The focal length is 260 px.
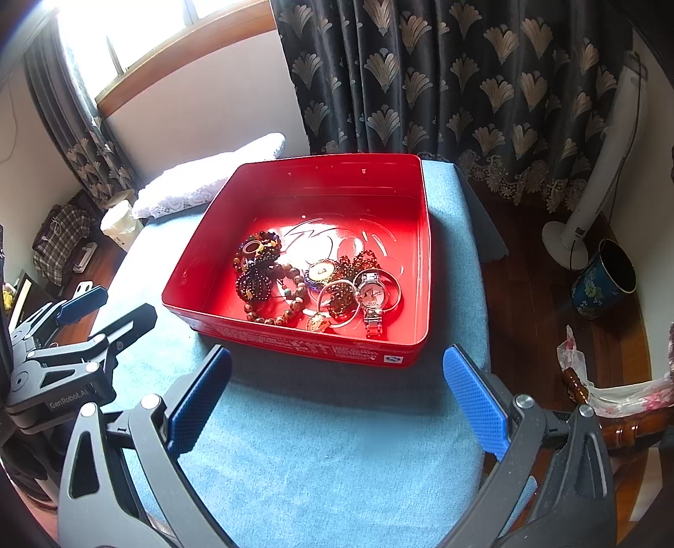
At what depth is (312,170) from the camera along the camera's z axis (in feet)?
1.05

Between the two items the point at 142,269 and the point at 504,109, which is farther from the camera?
the point at 504,109

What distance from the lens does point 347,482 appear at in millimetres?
164

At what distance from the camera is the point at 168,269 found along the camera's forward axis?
328mm

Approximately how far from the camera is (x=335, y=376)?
0.22 meters

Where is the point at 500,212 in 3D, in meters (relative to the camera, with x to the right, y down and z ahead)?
(0.717, -0.282, 0.954)

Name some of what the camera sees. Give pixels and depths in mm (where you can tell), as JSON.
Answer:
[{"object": "red tin box", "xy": [424, 261]}, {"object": "blue cloth-covered table", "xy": [329, 443], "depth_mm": 186}, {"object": "standing fan", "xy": [590, 190]}, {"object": "blue pot", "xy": [603, 278]}, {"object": "silver wristwatch", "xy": [371, 295], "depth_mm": 245}]

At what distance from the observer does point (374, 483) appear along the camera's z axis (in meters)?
0.16

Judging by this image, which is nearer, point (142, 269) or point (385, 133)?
point (142, 269)

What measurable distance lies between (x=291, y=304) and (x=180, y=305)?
12.4 cm

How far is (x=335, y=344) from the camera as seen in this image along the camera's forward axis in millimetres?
184

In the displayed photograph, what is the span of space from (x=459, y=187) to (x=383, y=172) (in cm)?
11.8

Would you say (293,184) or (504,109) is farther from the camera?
(504,109)

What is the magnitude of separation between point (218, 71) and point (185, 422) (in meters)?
1.20

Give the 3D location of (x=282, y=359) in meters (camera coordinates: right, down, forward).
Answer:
(-0.053, 0.079, 0.235)

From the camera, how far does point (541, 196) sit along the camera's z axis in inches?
33.64

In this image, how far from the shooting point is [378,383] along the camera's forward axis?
0.689 ft

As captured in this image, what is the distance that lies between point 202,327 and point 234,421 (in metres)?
0.10
